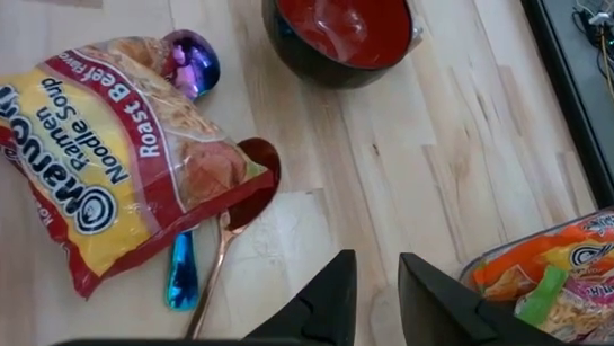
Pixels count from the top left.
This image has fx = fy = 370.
- To make more packing room between the gripper and the noodle packet at 571,304, which direction should the noodle packet at 571,304 be pushed, as seen from the camera, left or right?
- right
- Drawing a vertical divider line midway between the noodle packet at 571,304 and the ramen packet at 133,167, which side of it is the noodle packet at 571,304 on, right or left?
- right
- Splitting the image down the middle, would the left piece hold less or more of the ramen packet at 133,167 than the right piece?
- more
